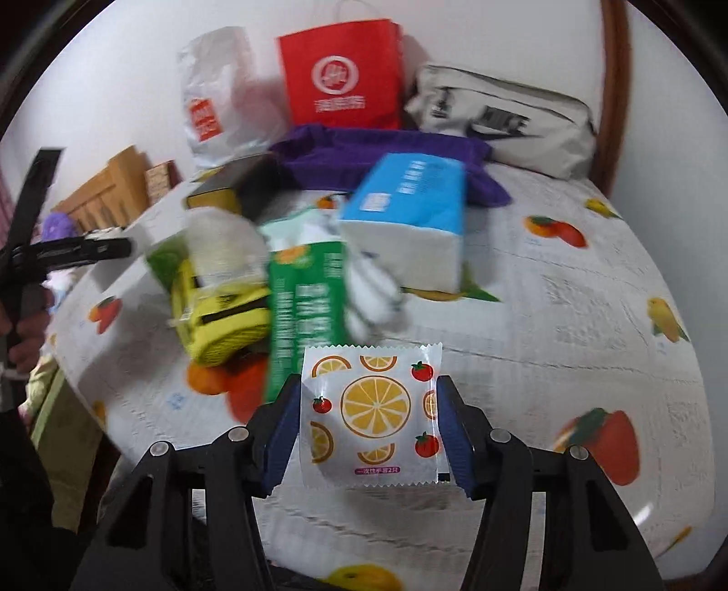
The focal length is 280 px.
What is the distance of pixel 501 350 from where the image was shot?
0.168m

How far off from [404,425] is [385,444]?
0.011 m

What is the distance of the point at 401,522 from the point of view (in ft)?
0.349

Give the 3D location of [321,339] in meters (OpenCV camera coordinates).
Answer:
(-0.028, 0.018, 0.160)

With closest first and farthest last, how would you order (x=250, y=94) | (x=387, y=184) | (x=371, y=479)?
1. (x=371, y=479)
2. (x=387, y=184)
3. (x=250, y=94)

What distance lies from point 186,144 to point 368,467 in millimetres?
1006

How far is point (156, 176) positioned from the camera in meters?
0.699

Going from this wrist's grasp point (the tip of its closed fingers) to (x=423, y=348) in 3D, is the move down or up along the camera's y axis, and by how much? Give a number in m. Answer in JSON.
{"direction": "up", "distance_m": 0.019}

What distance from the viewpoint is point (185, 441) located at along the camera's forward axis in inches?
5.36

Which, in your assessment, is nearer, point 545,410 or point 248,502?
point 248,502

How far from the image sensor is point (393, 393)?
112 millimetres

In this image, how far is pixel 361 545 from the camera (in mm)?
100

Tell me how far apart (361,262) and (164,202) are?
0.518 meters

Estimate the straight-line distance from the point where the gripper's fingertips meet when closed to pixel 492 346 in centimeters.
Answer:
9.1

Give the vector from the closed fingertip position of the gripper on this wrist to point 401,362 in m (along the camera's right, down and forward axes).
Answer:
(0.012, -0.014, -0.010)

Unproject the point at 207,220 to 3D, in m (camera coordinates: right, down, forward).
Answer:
(-0.148, -0.081, 0.215)

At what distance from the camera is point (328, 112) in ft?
1.505

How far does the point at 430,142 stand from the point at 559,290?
360mm

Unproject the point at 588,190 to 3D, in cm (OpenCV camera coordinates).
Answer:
(39.8, -21.7, 36.0)

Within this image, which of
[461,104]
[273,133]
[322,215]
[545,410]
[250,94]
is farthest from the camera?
[273,133]

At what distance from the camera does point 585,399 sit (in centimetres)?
13.4

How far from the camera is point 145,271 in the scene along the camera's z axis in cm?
27.1

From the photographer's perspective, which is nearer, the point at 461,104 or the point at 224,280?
the point at 224,280

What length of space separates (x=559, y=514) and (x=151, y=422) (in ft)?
0.757

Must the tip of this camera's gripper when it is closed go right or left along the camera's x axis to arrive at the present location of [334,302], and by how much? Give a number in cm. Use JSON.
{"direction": "left", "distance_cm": 2.3}

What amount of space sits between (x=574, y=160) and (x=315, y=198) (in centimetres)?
46.3

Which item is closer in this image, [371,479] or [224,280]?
[371,479]
